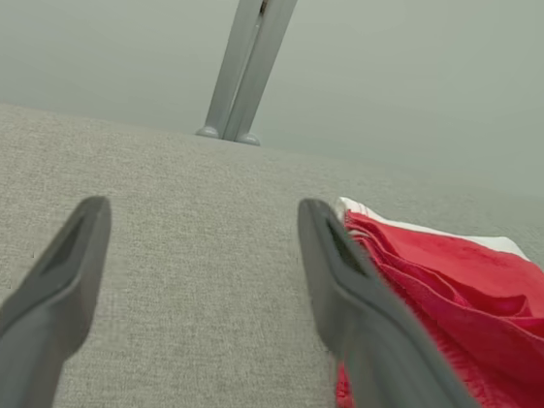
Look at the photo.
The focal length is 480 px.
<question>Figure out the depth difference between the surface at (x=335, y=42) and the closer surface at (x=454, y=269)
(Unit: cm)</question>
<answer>Approximately 42.3 centimeters</answer>
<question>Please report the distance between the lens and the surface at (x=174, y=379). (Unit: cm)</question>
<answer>Approximately 20.8 centimeters</answer>
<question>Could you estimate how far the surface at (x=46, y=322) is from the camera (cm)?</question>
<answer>Approximately 6.9 centimeters</answer>
